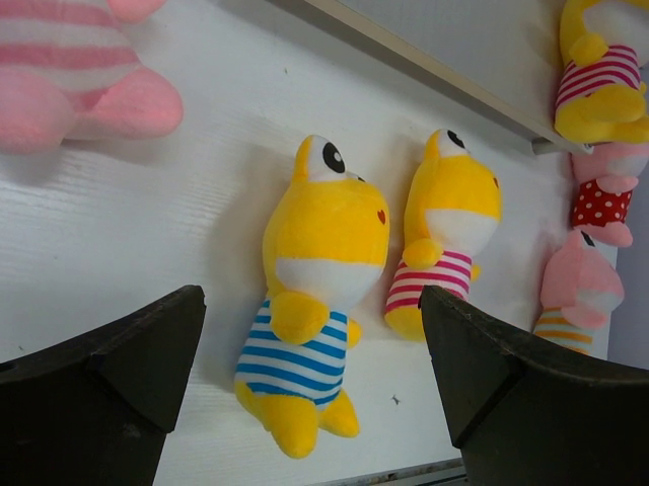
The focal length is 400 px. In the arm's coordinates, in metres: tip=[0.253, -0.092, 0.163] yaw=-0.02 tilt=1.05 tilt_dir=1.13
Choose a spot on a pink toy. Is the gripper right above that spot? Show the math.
Pink toy: at (75, 81)
Where the gripper would land: (190, 276)
Error right in the picture ≈ -0.073 m
Error up in the picture ≈ 0.099 m
Picture right, in the arm's axes = (cos(yaw), sin(yaw)) = (cos(-0.02), sin(-0.02)) = (1.000, -0.020)
Picture up, in the arm's axes = (-sin(yaw), cos(yaw)) = (0.020, 1.000)
Move = error right * picture right + error up * picture up = -0.073 * (1.000, -0.020) + 0.099 * (0.020, 1.000) = (-0.071, 0.100) m
Goal = tip + move = (0.253, -0.092) + (-0.071, 0.100) = (0.182, 0.008) m
Distance to move = sqrt((-0.071)^2 + 0.100^2) = 0.123 m
Lined up (within 0.02 m)? 0.123 >= 0.02, so no
